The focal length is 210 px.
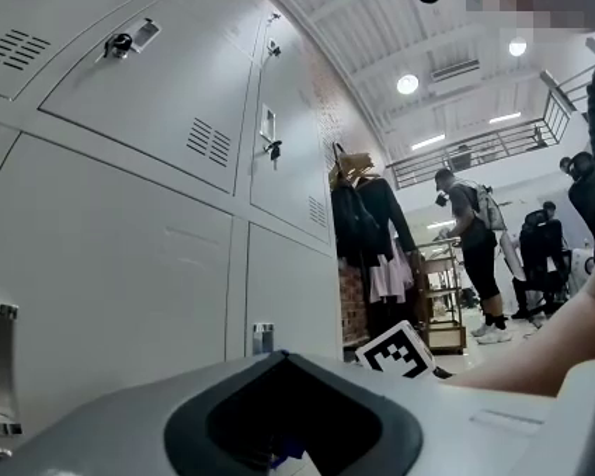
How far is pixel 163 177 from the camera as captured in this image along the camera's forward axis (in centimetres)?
21.2

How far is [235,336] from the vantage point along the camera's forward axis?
0.235m

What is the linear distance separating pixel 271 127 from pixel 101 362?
485 millimetres

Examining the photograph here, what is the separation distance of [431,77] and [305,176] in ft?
17.765

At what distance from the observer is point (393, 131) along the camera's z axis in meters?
4.499

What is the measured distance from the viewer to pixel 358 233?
1.172 meters

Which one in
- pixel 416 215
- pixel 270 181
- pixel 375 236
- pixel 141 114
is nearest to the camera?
pixel 141 114

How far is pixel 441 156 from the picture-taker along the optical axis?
437.8 centimetres

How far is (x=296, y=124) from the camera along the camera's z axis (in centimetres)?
55.6

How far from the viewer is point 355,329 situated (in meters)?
1.467

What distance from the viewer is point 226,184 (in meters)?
0.291

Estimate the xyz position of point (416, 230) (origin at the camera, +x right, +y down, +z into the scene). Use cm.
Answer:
(248.0, -17.0, 416.0)

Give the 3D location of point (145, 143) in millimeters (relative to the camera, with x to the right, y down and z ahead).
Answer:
(-172, -111, 200)

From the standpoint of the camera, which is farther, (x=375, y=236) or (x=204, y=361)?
(x=375, y=236)

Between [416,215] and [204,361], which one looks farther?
[416,215]

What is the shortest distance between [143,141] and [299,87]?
66.6cm

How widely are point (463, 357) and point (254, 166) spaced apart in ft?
7.507

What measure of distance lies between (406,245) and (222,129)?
4.997ft

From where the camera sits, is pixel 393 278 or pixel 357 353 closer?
pixel 357 353

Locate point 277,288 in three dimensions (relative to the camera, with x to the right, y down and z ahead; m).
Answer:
(-0.031, 0.079, 0.321)

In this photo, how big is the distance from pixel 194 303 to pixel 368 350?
19.7 cm

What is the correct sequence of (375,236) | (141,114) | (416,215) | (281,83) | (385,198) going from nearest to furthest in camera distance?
(141,114) → (281,83) → (375,236) → (385,198) → (416,215)

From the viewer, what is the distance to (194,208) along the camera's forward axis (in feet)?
0.777
